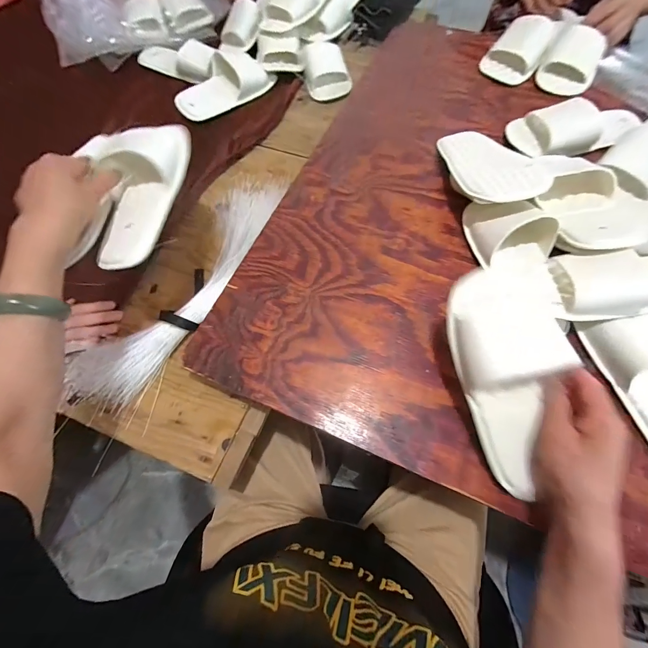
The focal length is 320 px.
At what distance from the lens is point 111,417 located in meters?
0.429

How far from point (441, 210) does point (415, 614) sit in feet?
1.625

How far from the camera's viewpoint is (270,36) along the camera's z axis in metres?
0.759

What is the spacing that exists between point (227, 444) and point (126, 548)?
2.609 ft

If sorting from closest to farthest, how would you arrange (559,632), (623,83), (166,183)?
(559,632) < (166,183) < (623,83)

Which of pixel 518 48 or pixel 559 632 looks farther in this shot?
pixel 518 48

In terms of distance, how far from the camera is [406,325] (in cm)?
42.3

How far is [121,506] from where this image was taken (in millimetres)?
955

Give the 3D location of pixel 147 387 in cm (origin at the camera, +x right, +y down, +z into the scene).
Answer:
(-24.5, 8.8, 44.6)

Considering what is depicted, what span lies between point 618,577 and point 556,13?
37.68 inches

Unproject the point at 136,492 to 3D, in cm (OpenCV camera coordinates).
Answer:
(-56.7, 51.0, 97.3)

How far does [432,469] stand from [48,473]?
0.374m

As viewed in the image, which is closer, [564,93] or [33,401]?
[33,401]

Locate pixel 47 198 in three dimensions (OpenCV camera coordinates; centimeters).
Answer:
(-27.8, -12.6, 32.4)

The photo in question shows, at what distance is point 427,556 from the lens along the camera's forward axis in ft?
1.550

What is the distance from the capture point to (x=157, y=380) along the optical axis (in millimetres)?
452

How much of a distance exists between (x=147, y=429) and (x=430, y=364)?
0.376m

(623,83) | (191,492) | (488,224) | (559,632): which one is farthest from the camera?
(191,492)

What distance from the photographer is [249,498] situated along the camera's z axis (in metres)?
0.500

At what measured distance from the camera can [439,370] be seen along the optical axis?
39.3cm

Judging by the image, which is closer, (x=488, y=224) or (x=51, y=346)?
(x=51, y=346)

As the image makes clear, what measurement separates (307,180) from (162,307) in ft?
1.025

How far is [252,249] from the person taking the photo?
48.2 centimetres
